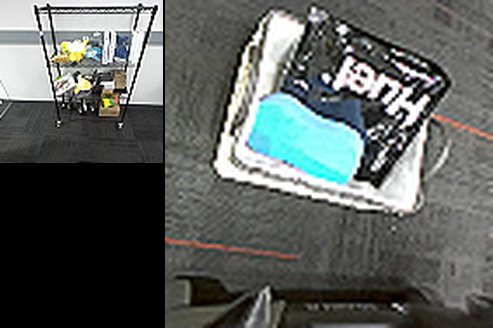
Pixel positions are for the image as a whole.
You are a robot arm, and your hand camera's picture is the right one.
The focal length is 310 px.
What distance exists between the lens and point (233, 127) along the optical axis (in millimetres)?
498

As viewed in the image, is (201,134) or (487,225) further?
(487,225)

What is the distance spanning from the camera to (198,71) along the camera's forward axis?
625mm

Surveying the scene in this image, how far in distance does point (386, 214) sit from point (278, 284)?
33.3 cm

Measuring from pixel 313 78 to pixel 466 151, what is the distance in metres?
0.613

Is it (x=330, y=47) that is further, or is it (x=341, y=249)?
(x=341, y=249)

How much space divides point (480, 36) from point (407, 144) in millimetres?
640

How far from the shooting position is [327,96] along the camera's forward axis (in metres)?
0.606

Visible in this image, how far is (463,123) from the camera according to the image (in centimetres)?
98.8

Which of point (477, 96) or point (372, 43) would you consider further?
point (477, 96)

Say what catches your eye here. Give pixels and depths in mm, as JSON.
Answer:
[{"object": "black bag", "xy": [369, 85], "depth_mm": 579}, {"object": "basket", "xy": [330, 106], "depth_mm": 617}]

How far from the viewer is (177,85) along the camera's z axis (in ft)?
1.982

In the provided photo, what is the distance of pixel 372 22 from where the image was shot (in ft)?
2.780

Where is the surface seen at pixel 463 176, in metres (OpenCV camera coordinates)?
(0.406, 0.038, 0.977)

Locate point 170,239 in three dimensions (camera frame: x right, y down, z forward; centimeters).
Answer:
(-30.9, 14.6, 58.5)

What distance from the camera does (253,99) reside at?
476mm

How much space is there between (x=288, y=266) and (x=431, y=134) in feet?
1.806

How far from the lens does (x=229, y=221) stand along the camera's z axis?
25.25 inches
